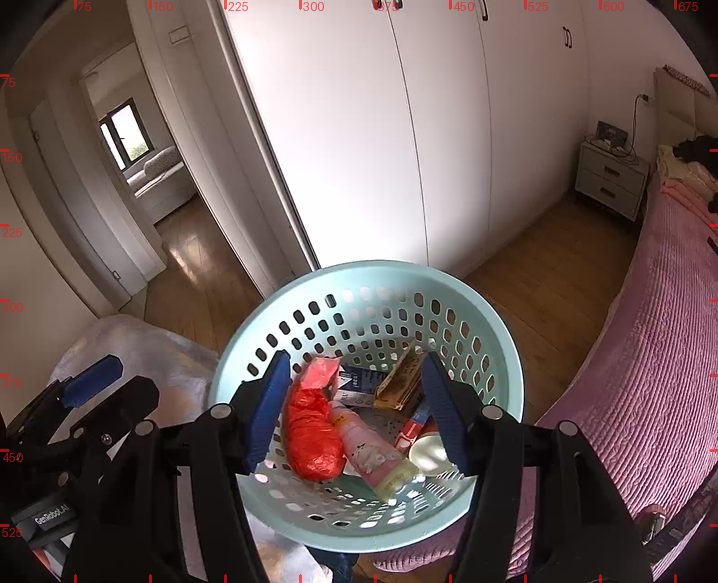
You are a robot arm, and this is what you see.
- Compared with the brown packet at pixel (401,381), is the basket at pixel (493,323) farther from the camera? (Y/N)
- N
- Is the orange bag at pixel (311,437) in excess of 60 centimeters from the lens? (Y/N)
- N
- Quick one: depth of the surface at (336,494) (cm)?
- Looks like 26.9 centimeters.
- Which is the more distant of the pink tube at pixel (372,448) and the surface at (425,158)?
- That's the surface at (425,158).
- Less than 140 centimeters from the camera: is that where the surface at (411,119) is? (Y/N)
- Y
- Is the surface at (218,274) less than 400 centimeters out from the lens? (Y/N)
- Y
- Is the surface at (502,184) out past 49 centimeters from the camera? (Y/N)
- Y
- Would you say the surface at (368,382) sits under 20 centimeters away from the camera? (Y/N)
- N
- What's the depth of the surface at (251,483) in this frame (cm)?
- Maybe 16.4 centimeters.
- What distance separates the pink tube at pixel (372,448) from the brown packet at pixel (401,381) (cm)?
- The distance is about 9.1 centimeters.
